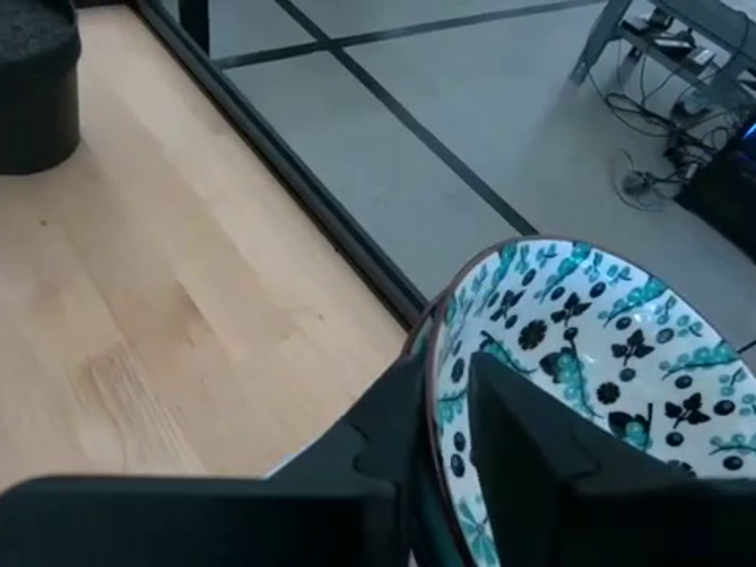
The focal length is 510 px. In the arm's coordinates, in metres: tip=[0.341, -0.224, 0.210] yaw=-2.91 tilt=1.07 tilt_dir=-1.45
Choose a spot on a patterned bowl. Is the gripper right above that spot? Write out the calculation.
Patterned bowl: pixel (550, 304)
Where the gripper would land: below the picture
Error right in the picture ≈ 0.046 m
Error up in the picture ≈ 0.045 m
Picture right, in the arm's axes = (cos(yaw), sin(yaw)) = (cos(-2.91), sin(-2.91)) = (-0.973, -0.230)
Picture up, in the arm's axes = (-sin(yaw), cos(yaw)) = (0.230, -0.973)
Move = error right × picture right + error up × picture up = 0.046 × (-0.973, -0.230) + 0.045 × (0.230, -0.973) = (-0.034, -0.054) m
New position = tip + move = (0.341, -0.224) + (-0.034, -0.054) = (0.307, -0.278) m
Length of the move = √((-0.034)² + (-0.054)²) = 0.064 m
Lined up (within 0.02 m)? 0.064 ≥ 0.02, so no
